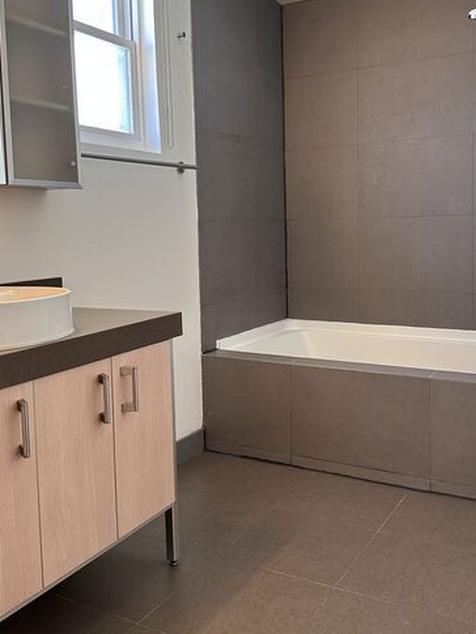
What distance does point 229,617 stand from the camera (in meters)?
1.79

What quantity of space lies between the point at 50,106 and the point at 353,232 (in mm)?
1920

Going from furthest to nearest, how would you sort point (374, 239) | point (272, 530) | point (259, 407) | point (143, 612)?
point (374, 239) → point (259, 407) → point (272, 530) → point (143, 612)

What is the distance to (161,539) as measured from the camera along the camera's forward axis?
2.26 m

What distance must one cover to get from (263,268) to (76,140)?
5.02ft

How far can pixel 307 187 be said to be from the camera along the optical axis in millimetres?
3624

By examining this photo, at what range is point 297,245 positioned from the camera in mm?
3699

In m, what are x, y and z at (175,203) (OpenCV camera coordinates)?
(-0.27, -0.49, 2.81)

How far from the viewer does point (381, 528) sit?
2266mm

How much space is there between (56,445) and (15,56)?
1.17 meters

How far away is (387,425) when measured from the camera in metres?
2.60

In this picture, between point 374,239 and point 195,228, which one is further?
point 374,239

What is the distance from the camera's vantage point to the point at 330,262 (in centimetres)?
362

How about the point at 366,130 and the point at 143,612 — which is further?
the point at 366,130

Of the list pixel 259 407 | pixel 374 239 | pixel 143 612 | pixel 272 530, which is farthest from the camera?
pixel 374 239

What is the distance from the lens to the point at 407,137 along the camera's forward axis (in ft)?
10.9

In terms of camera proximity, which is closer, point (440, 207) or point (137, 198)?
point (137, 198)

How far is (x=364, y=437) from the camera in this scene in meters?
2.65

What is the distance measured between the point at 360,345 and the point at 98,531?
2095mm

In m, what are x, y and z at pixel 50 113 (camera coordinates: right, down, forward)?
(-0.60, -0.65, 2.07)

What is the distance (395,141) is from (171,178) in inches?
50.7

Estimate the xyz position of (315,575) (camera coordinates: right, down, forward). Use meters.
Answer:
(0.23, 0.76, 1.98)

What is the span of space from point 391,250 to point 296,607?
2074 mm
